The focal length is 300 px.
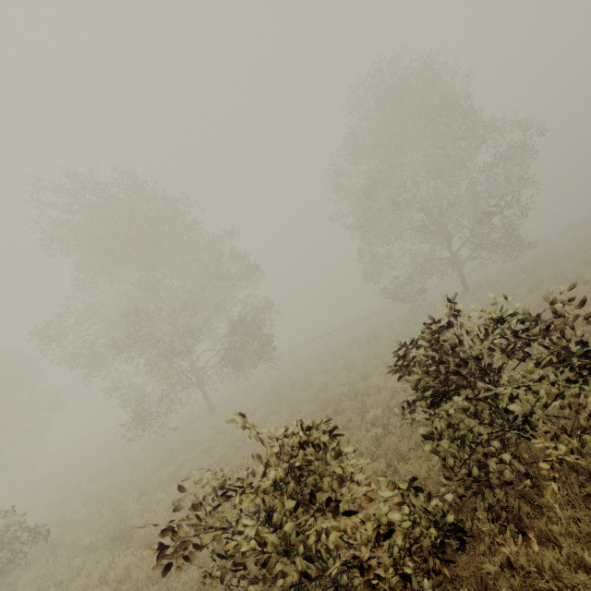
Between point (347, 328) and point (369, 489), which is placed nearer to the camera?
point (369, 489)

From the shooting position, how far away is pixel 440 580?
2.58 m

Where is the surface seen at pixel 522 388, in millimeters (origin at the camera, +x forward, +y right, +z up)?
(3375, 2589, -1060)

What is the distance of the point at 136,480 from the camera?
1212cm

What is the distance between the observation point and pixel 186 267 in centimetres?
2281

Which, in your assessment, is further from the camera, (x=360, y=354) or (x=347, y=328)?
(x=347, y=328)

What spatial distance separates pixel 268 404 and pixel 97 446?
71.3 ft

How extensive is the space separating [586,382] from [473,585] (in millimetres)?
2838

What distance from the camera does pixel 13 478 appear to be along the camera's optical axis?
24359mm

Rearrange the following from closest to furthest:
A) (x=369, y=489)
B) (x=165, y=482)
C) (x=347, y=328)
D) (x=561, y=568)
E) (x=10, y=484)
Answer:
(x=369, y=489) < (x=561, y=568) < (x=165, y=482) < (x=10, y=484) < (x=347, y=328)

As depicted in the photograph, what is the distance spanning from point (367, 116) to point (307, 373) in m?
19.5

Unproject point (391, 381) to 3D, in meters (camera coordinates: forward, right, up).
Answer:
(10.69, 3.49, -3.12)

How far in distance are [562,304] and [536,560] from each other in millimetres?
2980

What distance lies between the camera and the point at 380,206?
22.4m

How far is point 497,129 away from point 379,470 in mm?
24773

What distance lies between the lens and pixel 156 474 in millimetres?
12070

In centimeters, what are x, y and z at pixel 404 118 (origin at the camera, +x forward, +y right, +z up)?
(1992, 732, 1192)

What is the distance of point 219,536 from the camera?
8.95ft

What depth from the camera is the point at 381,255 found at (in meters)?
25.4

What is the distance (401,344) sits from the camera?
14.2 feet

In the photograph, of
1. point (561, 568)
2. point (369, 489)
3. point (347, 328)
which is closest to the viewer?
point (369, 489)

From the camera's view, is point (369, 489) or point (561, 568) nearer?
point (369, 489)
